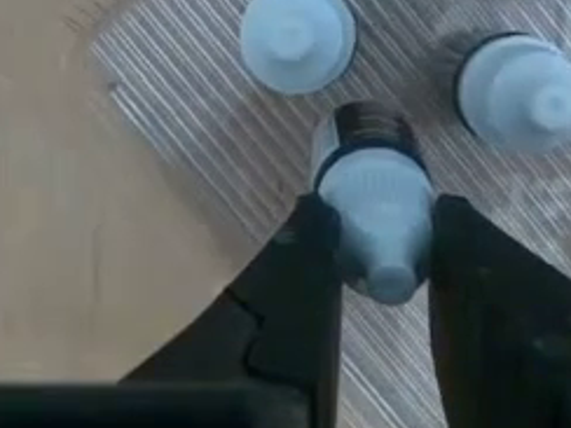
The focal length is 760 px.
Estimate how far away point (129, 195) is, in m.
0.149
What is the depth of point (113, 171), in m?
0.148
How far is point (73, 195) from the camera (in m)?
0.149
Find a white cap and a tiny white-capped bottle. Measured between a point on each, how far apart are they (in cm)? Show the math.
White cap: pixel (296, 19), depth ≈ 10.9 cm
Tiny white-capped bottle: pixel (516, 83), depth ≈ 10.9 cm
Difference across the image ≈ 3.3 cm
Depth difference = 10.9 - 10.9 = 0.0 cm
Distance = √(difference across the image² + depth difference²) = √(3.3² + 0.0²) = 3.3 cm
